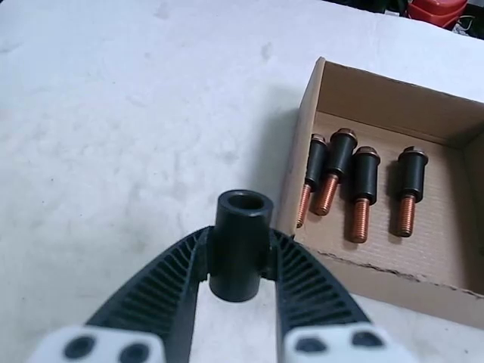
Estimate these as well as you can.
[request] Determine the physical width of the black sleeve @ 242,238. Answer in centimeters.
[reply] 2.0 cm.
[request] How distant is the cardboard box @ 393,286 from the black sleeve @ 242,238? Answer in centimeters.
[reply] 10.8 cm.
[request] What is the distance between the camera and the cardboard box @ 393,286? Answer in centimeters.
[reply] 18.3 cm.
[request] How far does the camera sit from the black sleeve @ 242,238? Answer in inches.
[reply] 4.6 in.
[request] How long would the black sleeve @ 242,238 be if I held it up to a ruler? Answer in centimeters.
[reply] 4.2 cm.
